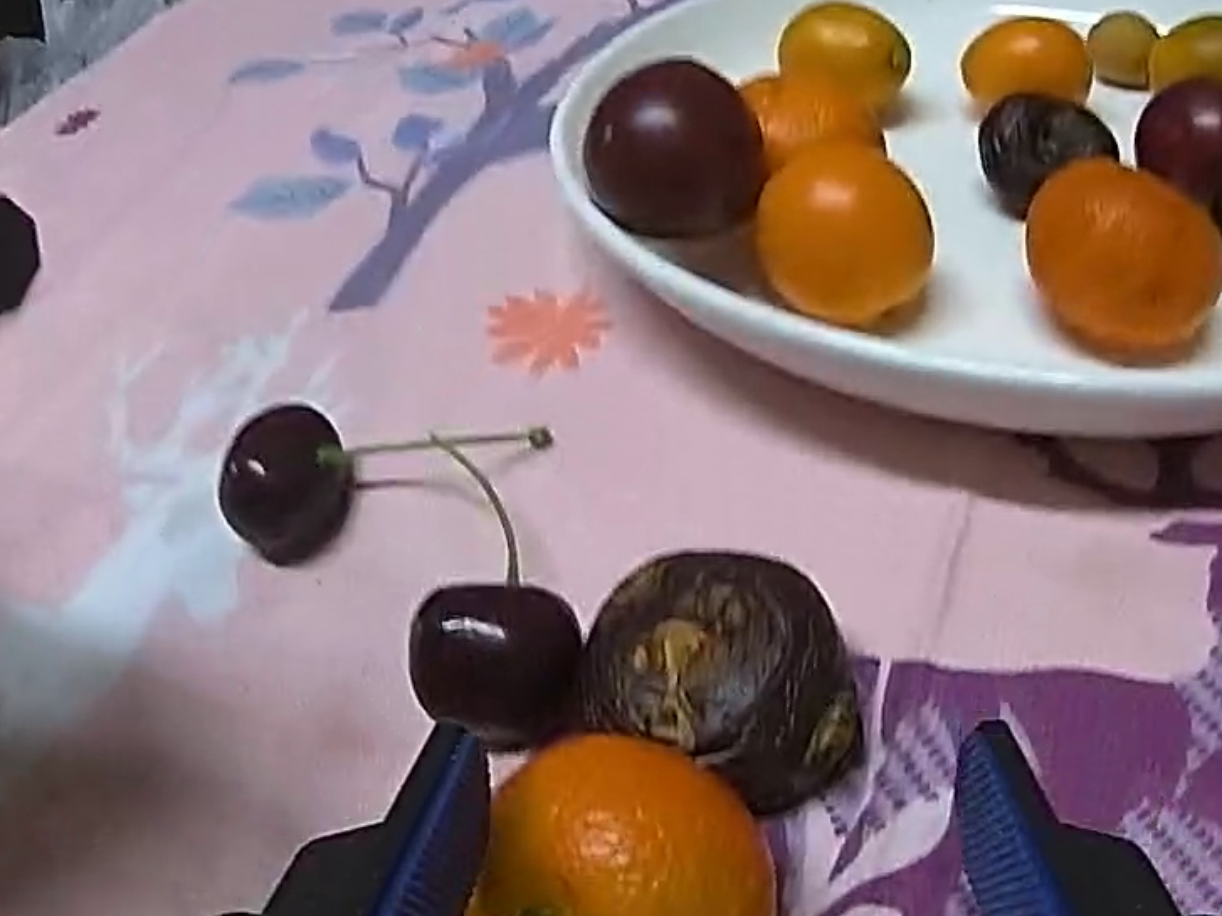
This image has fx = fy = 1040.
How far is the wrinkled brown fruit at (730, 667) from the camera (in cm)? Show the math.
True span: about 4.4 cm
Edge pixels: (602, 606), (864, 732)
Span in pixels = sqrt((864 - 602)^2 + (732 - 606)^2) = 291 px
Depth = focal length * true span / span in pixels = 1040 * 4.4 / 291 = 15.7 cm
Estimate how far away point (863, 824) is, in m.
0.15
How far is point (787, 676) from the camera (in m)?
0.15
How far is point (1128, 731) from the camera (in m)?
0.15
